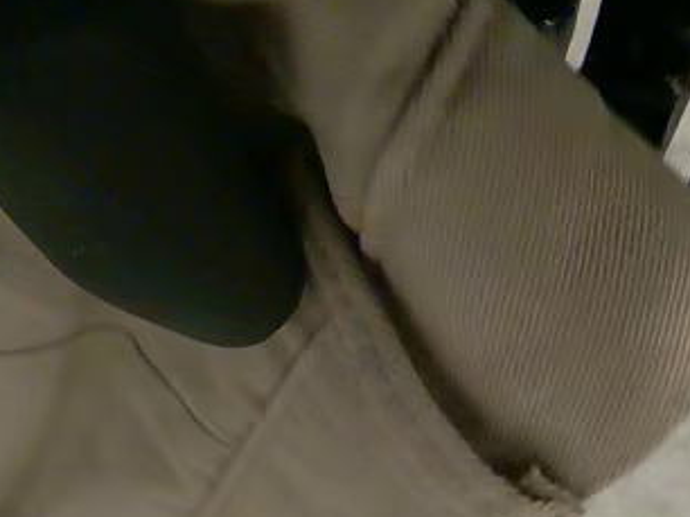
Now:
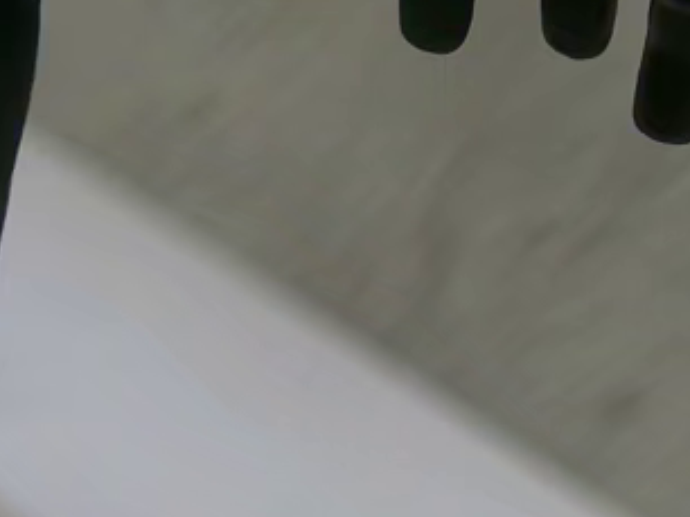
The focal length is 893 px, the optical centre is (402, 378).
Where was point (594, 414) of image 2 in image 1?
out of view
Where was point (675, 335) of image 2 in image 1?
out of view
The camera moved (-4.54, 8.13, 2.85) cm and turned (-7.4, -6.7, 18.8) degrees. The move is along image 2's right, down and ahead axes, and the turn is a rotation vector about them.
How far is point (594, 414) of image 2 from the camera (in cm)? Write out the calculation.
Match in image 1: out of view, so can't triangulate
Depth ≈ 64.9 cm
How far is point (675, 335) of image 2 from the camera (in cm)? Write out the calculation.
Match in image 1: out of view, so can't triangulate
Depth ≈ 61.7 cm
